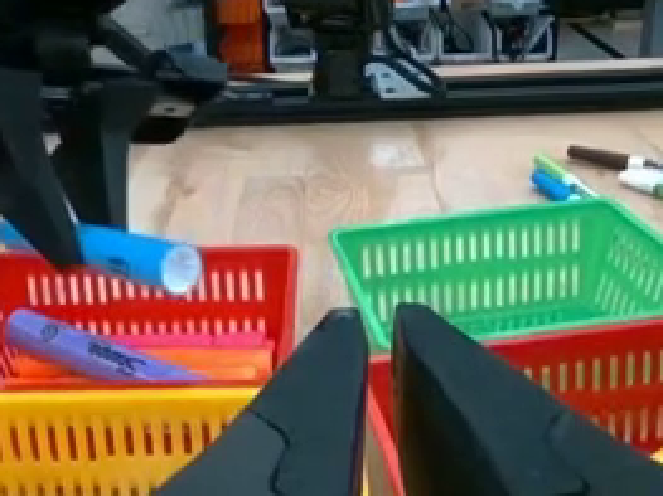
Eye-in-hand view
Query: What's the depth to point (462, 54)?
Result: ~2.275 m
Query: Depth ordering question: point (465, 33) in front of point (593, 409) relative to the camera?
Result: no
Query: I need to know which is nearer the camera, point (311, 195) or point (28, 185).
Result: point (28, 185)
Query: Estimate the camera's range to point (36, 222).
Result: ~0.316 m
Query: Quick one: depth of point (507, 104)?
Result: ~0.749 m
